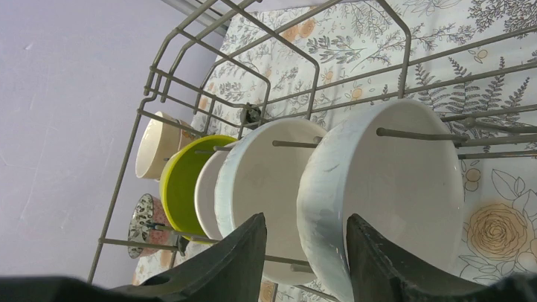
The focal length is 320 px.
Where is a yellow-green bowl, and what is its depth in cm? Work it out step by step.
Position in the image: (184, 164)
Edge pixels: (175, 229), (205, 137)
Span in the image = sqrt((205 - 175)**2 + (229 - 137)**2) = 97 px
True span ~ 9.2 cm
Depth = focal length * true span / span in the image = 320 * 9.2 / 97 = 30.4 cm
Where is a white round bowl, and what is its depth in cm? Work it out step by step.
Position in the image: (208, 175)
Edge pixels: (207, 235), (212, 154)
Span in the image = sqrt((212 - 207)**2 + (235 - 154)**2) = 81 px
True span ~ 7.2 cm
Depth = focal length * true span / span in the image = 320 * 7.2 / 81 = 28.4 cm
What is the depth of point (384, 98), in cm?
31.7
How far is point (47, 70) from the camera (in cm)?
54.8
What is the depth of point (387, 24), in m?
0.336
